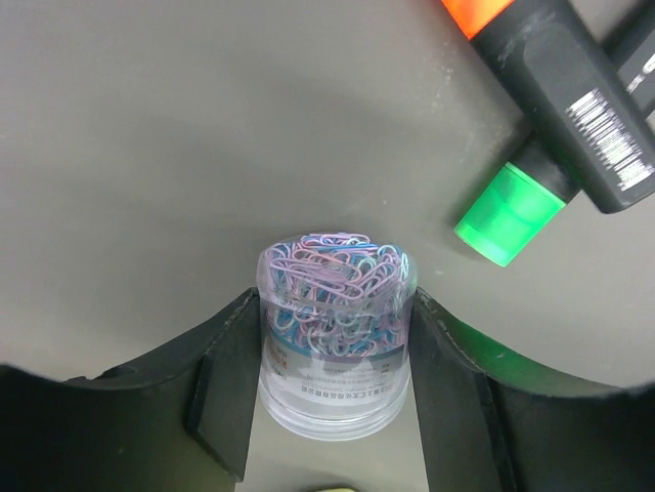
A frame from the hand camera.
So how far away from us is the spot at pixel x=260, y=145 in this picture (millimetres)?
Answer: It's roughly 158mm from the lens.
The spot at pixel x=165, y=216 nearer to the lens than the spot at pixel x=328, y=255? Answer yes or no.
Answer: No.
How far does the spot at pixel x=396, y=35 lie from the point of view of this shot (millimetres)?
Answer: The depth is 139mm.
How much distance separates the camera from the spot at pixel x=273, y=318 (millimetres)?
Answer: About 131mm from the camera.
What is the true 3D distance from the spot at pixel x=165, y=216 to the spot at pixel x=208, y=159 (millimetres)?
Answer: Somewhere around 34mm.
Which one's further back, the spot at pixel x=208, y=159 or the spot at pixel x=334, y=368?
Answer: Farther: the spot at pixel x=208, y=159
